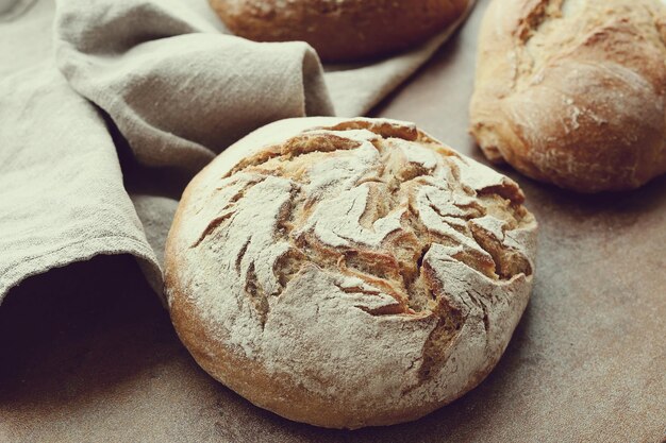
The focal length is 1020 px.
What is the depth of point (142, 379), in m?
0.61
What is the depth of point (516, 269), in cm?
62.4
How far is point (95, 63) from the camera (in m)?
0.72
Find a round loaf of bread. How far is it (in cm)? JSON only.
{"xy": [348, 271], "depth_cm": 57.5}
